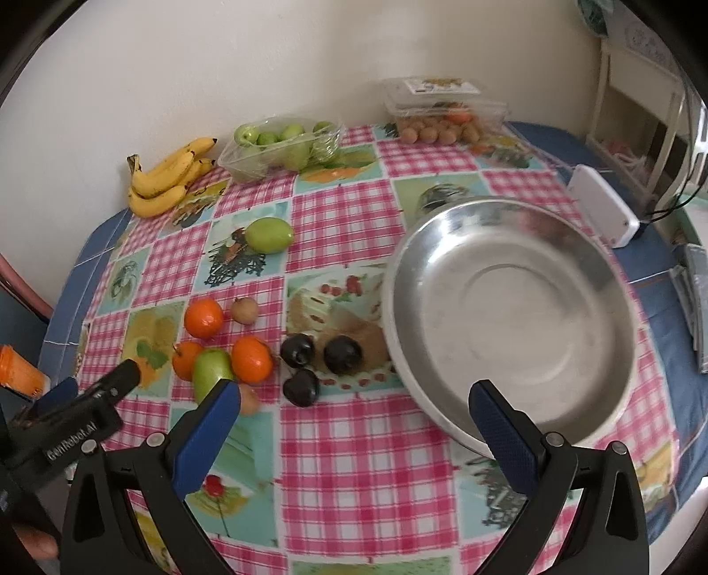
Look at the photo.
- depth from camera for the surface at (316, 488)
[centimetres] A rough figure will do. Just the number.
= 16
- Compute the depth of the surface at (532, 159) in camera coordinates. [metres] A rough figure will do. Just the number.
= 0.30
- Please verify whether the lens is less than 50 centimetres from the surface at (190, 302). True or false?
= true
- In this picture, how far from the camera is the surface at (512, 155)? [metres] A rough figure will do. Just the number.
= 0.31
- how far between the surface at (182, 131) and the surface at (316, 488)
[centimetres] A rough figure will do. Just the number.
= 61
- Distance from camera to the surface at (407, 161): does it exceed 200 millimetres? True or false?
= true
